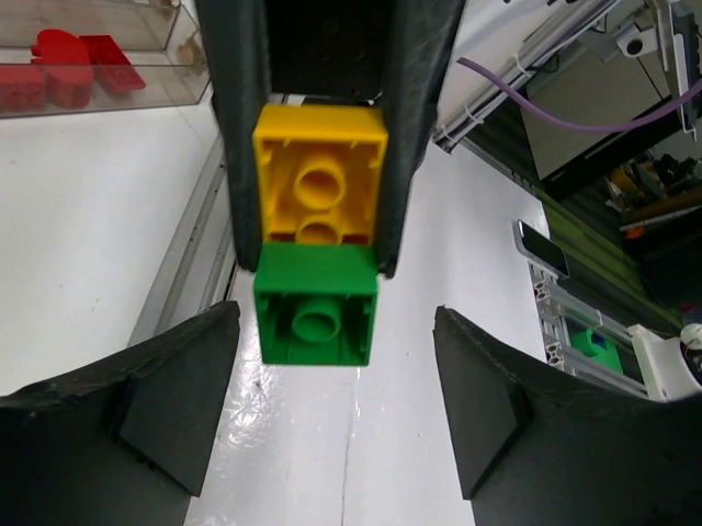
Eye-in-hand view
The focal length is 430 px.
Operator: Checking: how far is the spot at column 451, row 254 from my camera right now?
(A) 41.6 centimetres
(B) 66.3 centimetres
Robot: (B) 66.3 centimetres
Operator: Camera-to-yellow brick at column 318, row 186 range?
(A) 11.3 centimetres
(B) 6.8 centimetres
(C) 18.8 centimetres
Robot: (A) 11.3 centimetres
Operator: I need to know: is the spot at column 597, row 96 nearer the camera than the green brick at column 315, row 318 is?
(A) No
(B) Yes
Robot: (A) No
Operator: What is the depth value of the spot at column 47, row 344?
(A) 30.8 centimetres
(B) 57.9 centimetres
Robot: (A) 30.8 centimetres
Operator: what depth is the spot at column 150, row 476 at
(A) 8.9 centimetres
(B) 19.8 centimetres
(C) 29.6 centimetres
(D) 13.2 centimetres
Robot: (A) 8.9 centimetres
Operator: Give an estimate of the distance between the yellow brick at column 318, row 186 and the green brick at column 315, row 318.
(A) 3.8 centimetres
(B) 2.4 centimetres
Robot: (A) 3.8 centimetres
